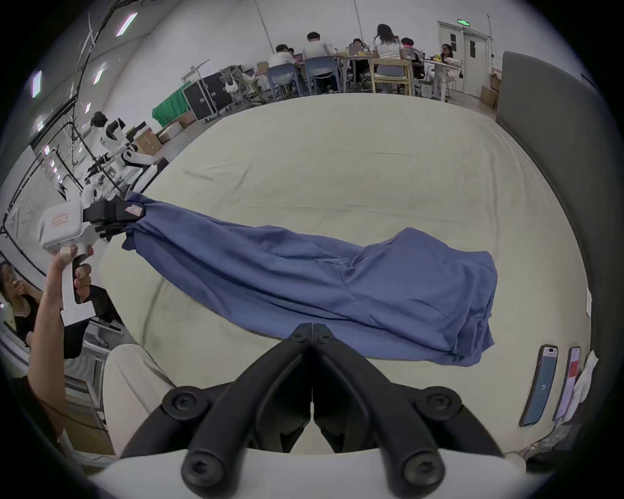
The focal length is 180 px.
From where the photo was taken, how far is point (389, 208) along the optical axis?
32.6cm

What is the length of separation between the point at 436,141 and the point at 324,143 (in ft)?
1.179

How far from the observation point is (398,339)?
0.202m

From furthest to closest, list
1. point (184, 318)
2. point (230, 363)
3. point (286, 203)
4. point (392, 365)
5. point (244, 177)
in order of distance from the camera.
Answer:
1. point (244, 177)
2. point (286, 203)
3. point (184, 318)
4. point (230, 363)
5. point (392, 365)

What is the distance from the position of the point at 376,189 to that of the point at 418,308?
0.836ft

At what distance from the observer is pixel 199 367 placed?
9.19 inches

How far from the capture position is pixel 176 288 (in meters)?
0.331

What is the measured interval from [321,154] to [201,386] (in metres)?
0.593

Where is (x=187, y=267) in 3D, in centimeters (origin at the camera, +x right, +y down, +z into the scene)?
(-22.9, 3.3, 28.9)

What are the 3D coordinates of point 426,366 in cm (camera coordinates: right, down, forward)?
(14.9, 15.2, 18.0)

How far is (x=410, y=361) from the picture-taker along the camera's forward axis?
18.9cm

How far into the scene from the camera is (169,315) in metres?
0.297

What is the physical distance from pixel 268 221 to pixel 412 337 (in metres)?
0.326

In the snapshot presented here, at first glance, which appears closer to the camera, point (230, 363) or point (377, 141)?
point (230, 363)

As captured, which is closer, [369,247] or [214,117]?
[369,247]

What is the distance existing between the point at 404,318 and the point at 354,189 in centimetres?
27.0

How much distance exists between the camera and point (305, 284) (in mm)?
254

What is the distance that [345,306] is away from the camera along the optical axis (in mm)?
232

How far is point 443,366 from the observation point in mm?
171

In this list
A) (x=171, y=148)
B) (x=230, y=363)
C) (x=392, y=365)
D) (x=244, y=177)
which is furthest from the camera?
(x=171, y=148)

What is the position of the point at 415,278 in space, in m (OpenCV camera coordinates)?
(0.142, 0.039, 0.228)
